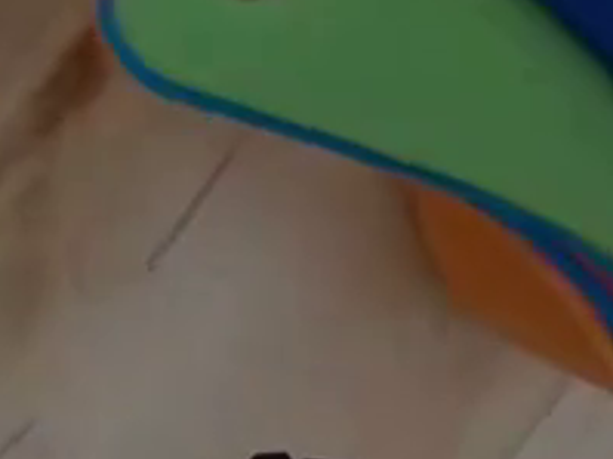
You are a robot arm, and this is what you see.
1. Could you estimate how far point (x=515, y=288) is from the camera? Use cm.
About 16.3 cm.
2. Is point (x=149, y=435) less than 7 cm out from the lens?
No
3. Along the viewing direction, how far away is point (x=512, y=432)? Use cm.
Approximately 20.1 cm.
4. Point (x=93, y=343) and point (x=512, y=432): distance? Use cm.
Just about 8.9 cm.
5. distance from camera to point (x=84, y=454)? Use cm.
16.1 cm or so.
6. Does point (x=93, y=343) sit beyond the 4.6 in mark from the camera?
Yes
